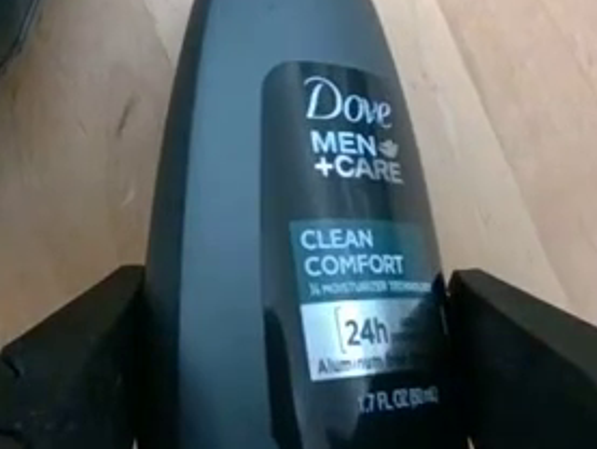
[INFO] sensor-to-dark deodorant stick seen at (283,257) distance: 0.088 metres
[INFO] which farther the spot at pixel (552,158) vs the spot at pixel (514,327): The spot at pixel (552,158)
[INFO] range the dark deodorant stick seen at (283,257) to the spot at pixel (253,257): 0.004 metres
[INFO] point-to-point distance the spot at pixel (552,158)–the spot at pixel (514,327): 0.050 metres
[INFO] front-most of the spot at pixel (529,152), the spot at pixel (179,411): The spot at pixel (179,411)
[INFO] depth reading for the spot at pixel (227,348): 0.085 metres
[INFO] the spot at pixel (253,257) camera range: 0.088 metres
